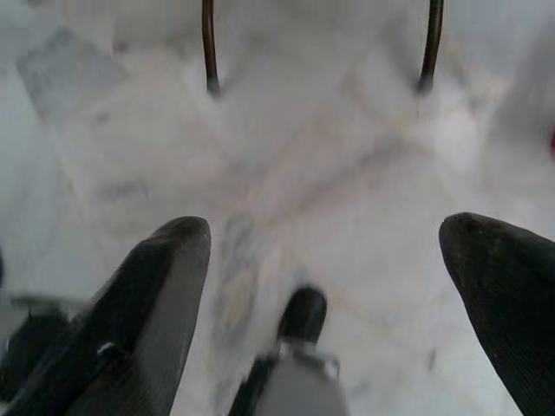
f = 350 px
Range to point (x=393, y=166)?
63.3 cm

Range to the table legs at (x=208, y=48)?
73.7 cm

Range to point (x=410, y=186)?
62.5 cm

